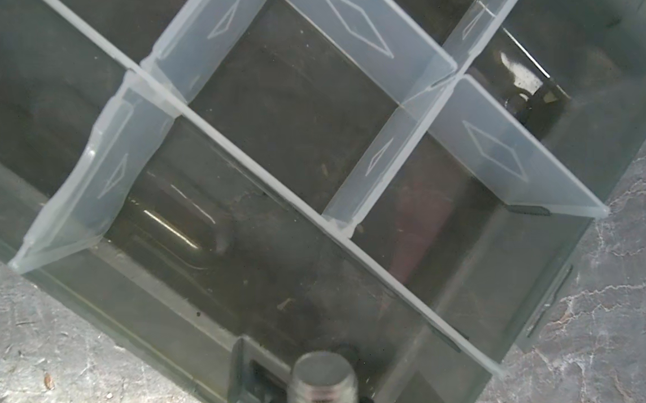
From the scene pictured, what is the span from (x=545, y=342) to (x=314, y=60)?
6.94 inches

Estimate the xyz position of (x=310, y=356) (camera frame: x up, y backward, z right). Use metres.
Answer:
(-0.028, -0.072, -0.002)

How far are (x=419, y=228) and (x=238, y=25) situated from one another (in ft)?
0.37

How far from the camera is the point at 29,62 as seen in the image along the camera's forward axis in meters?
0.15

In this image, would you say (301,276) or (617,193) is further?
(617,193)

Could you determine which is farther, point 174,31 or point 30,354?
point 30,354

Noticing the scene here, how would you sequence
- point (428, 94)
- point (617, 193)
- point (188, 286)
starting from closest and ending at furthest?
point (428, 94) < point (188, 286) < point (617, 193)

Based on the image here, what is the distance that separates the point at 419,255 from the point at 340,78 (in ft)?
0.28

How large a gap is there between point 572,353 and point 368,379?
11.3 centimetres

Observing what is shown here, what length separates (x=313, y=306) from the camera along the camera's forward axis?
0.555ft

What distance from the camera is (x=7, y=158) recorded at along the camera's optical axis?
0.491ft

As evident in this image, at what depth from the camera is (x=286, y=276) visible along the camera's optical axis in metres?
0.17

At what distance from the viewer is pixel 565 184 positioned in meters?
0.13

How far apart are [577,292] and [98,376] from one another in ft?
0.77

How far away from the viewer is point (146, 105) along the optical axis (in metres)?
0.12

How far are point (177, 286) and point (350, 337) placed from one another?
0.260ft

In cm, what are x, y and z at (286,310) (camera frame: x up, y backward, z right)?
(-4.5, -16.7, -1.6)

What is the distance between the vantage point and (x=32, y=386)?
15.4 cm

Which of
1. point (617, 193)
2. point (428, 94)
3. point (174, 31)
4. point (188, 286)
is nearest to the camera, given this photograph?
point (174, 31)

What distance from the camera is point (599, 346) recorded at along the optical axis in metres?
0.20

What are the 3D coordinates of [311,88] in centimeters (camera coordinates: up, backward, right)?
(4.6, -16.8, -0.5)

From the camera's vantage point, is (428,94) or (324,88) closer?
(428,94)

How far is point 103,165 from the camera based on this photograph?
115mm
